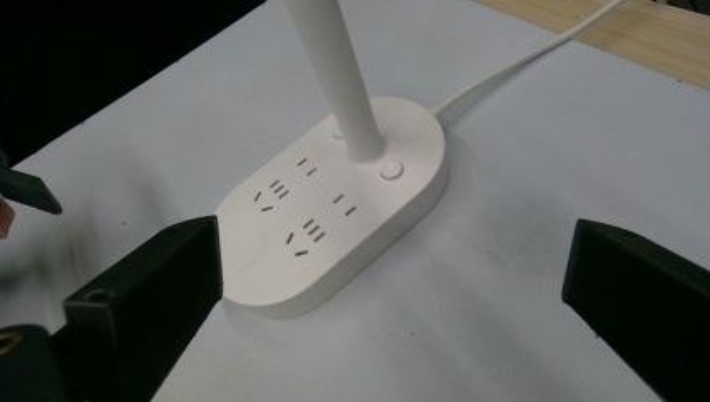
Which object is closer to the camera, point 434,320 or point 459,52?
point 434,320

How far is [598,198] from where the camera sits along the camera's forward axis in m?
0.216

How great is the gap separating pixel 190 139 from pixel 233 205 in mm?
141

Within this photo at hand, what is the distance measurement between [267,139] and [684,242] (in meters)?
0.295

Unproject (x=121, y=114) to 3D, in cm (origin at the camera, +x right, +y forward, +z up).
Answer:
(-26.4, 41.0, 9.7)

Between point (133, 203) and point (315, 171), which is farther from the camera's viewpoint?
point (133, 203)

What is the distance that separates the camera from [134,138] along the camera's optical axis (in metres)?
0.380

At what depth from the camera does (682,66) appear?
24.9cm

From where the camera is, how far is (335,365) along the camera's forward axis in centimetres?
20.8

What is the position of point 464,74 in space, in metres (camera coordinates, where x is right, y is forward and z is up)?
(0.091, 0.301, 0.105)

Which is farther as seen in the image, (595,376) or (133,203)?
(133,203)

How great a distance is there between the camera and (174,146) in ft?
1.163

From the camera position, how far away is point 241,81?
38.1cm

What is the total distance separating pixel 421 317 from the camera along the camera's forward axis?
0.209 meters

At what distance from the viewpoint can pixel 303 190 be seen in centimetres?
24.3

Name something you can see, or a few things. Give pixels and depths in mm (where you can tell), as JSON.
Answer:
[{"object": "white stem", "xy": [335, 76], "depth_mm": 181}, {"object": "white cable", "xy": [538, 51]}]

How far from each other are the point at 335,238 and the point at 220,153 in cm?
17.3

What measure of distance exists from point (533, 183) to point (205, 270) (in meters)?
0.214
